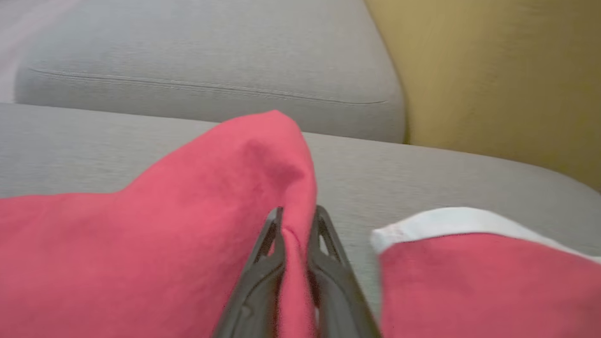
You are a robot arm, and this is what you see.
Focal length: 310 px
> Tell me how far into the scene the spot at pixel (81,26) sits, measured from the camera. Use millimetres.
Somewhere near 443 millimetres.
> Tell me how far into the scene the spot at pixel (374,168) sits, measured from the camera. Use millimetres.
Somewhere near 275 millimetres.
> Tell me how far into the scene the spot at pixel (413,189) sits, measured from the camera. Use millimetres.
Somewhere near 259 millimetres.
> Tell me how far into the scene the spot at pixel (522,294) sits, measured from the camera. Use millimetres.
Somewhere near 137 millimetres.
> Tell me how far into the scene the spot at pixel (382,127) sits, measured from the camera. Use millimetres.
Somewhere near 449 millimetres.
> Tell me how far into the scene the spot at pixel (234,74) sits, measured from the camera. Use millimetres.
Somewhere near 415 millimetres.
